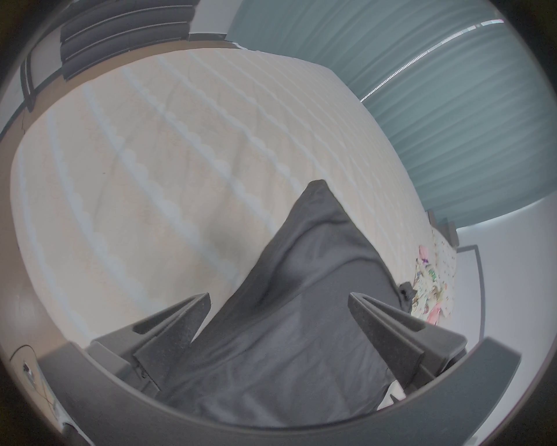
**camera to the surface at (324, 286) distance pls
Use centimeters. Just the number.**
20.1

